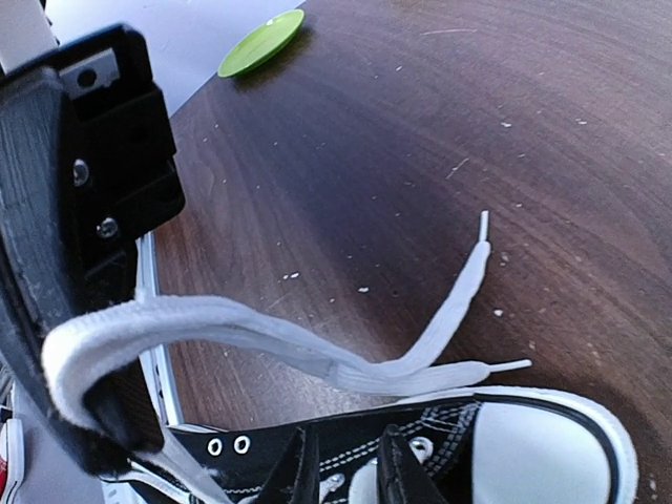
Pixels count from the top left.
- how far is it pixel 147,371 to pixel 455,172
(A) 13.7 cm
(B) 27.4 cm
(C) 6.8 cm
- (B) 27.4 cm
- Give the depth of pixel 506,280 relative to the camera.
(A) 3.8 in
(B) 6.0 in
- (B) 6.0 in
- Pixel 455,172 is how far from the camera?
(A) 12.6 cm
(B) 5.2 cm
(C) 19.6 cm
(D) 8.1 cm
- (C) 19.6 cm
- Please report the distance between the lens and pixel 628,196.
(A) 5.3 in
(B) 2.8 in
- (A) 5.3 in
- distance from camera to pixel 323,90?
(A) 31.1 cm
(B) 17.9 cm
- (A) 31.1 cm
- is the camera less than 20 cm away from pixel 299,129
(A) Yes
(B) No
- (B) No
